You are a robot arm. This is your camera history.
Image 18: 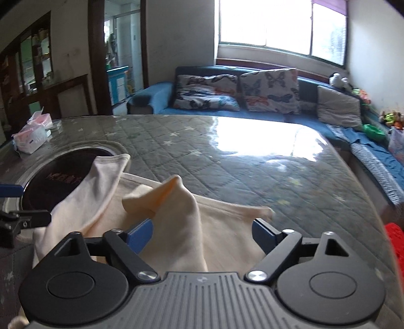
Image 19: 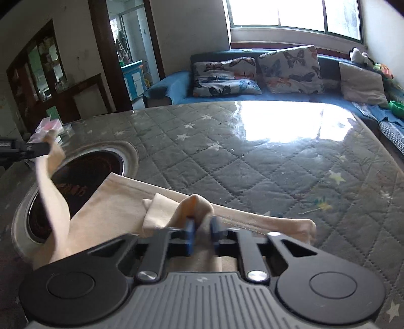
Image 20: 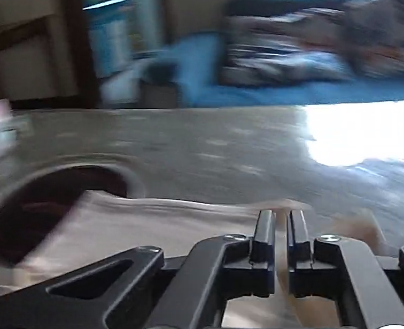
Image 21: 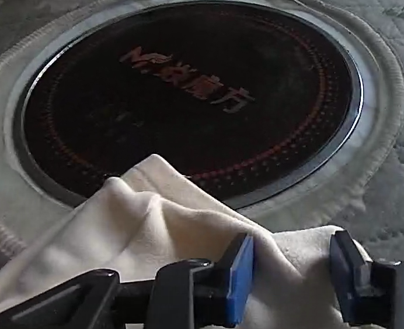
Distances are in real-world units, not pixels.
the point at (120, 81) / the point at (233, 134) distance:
10 centimetres
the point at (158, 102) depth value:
28 centimetres
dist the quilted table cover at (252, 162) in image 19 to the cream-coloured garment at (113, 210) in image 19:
21 centimetres
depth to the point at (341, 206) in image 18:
25 centimetres
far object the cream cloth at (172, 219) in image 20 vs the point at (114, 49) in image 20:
the point at (114, 49) in image 20
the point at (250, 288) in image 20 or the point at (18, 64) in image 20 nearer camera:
the point at (250, 288) in image 20
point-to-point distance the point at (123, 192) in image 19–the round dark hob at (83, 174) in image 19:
14 centimetres
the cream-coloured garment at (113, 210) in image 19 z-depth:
23 centimetres
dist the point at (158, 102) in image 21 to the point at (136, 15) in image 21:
14 centimetres
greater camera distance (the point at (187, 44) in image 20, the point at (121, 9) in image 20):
the point at (121, 9) in image 20
